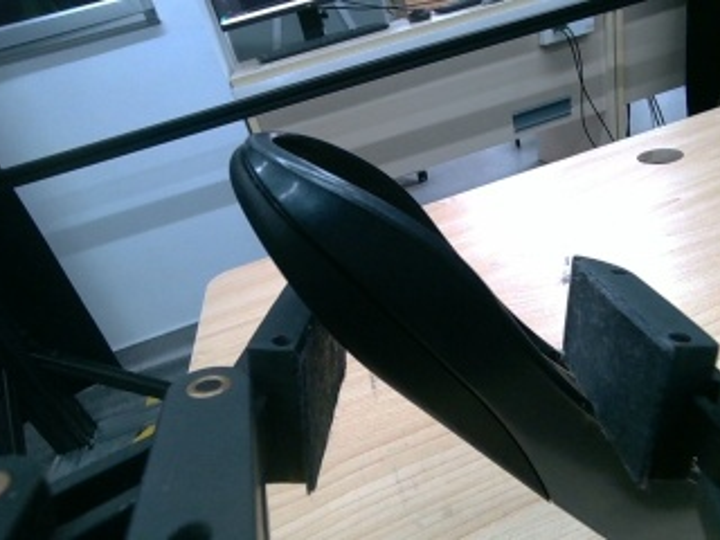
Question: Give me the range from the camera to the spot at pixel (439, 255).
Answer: 0.07 meters

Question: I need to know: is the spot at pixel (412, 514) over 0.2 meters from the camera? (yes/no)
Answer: Yes

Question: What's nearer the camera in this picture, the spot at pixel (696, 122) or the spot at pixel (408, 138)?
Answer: The spot at pixel (696, 122)

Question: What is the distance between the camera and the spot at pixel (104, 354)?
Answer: 1.42 meters

